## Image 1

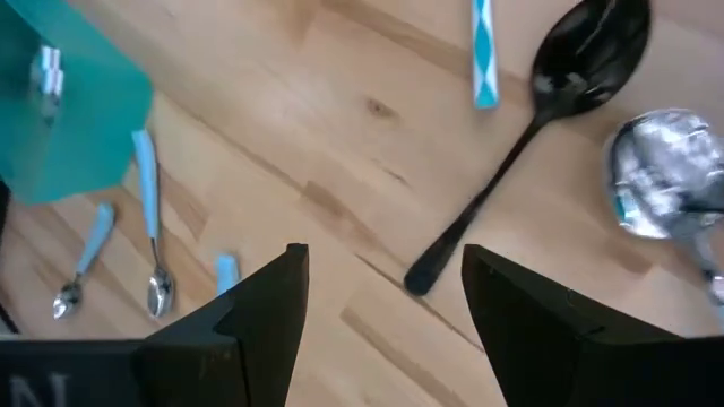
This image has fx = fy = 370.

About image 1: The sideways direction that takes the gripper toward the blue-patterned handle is left.
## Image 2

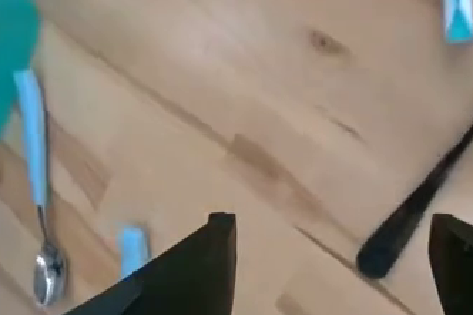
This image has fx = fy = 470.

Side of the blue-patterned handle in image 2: left.
